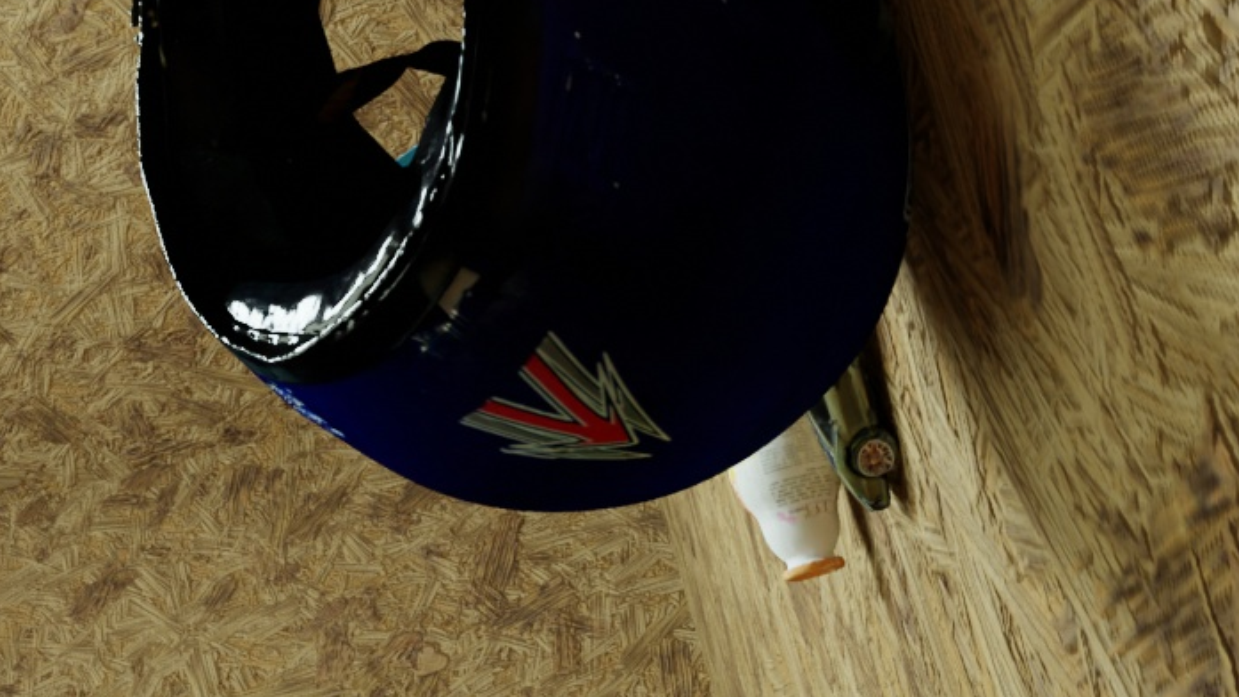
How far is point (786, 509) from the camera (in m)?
0.874
